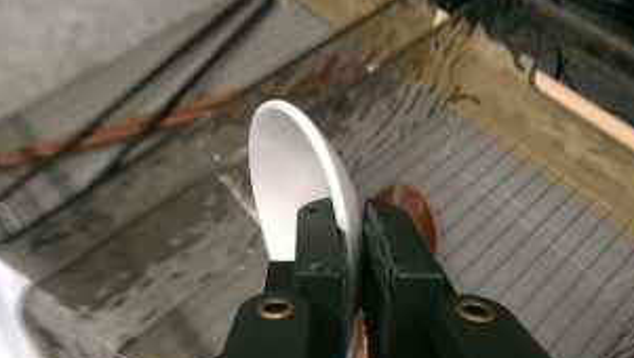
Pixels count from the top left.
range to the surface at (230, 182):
18.2 cm
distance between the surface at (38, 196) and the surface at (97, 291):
11.7 cm
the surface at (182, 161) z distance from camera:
18.6 cm
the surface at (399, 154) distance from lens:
26.9 cm
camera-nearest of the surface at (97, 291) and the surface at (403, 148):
The surface at (97, 291)
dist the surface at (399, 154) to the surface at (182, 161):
13.2 cm
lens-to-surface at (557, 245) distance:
23.7 cm
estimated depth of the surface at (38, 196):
25.0 cm
